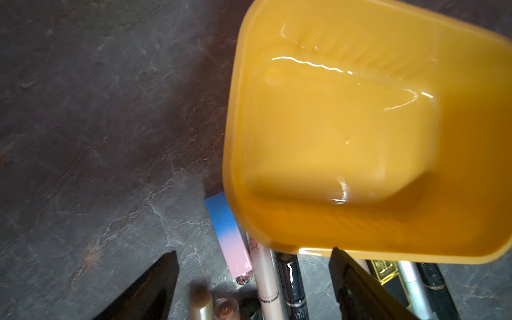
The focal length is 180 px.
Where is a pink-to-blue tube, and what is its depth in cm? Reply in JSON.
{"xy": [228, 235], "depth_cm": 15.4}
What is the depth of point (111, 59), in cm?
15.6
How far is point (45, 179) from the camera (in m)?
0.149
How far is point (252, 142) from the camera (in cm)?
17.1
